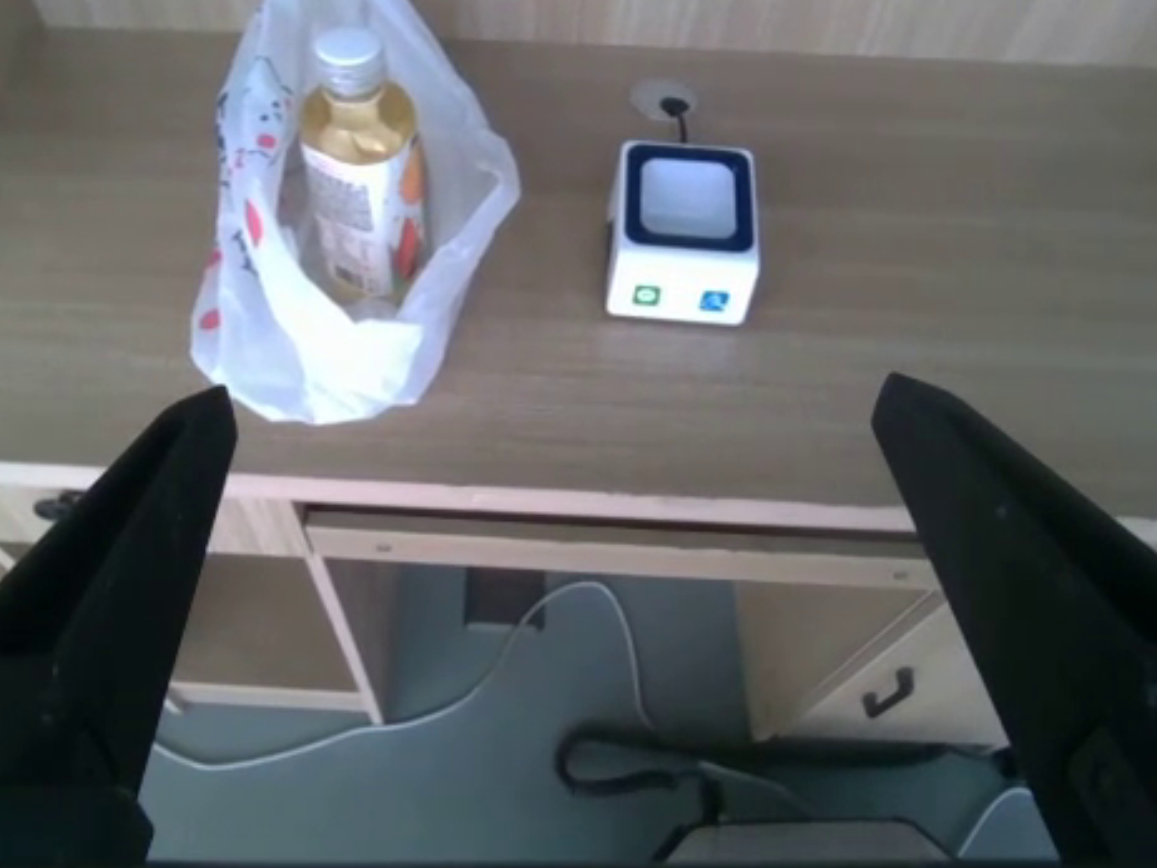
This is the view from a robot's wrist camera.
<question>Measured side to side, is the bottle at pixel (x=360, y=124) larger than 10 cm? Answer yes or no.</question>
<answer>no</answer>
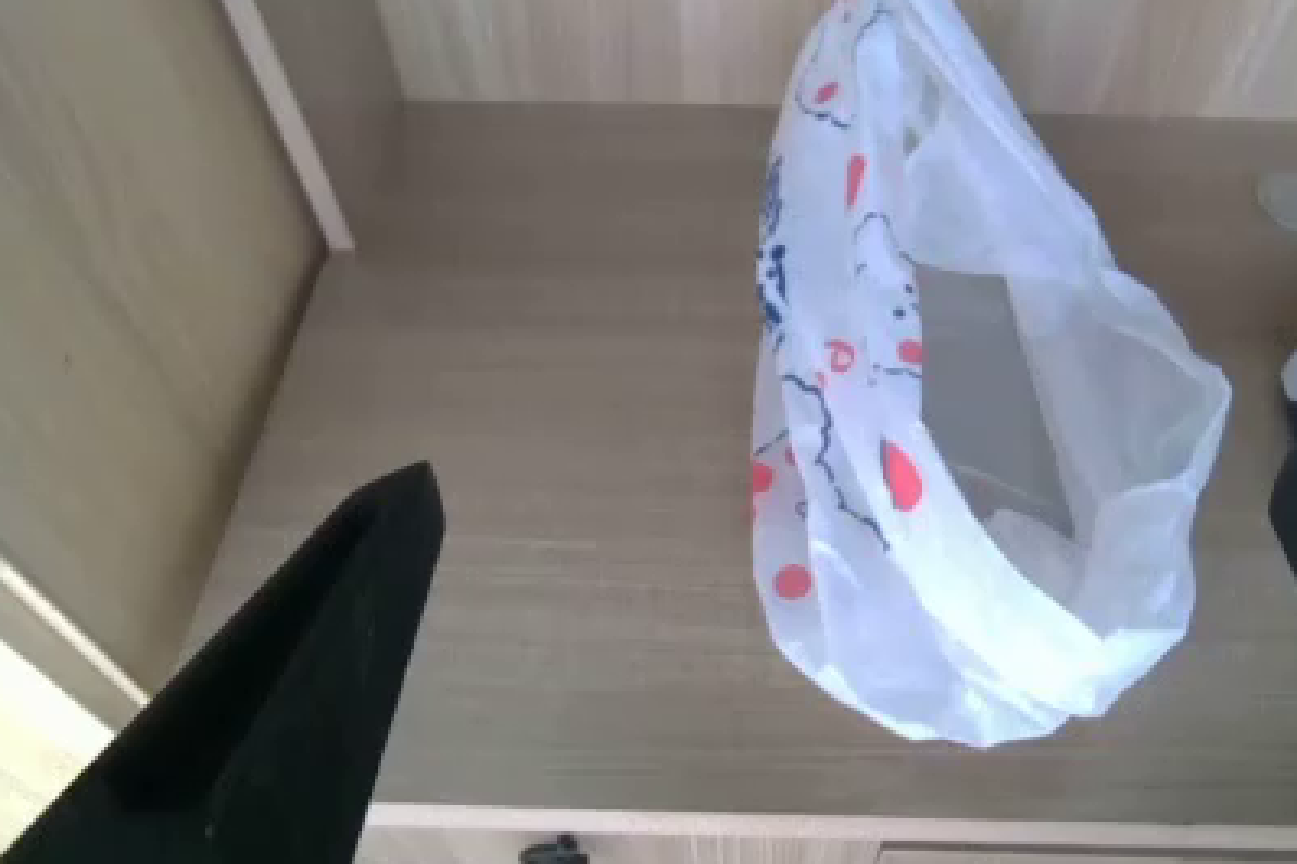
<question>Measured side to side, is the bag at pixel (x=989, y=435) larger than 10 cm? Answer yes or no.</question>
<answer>yes</answer>
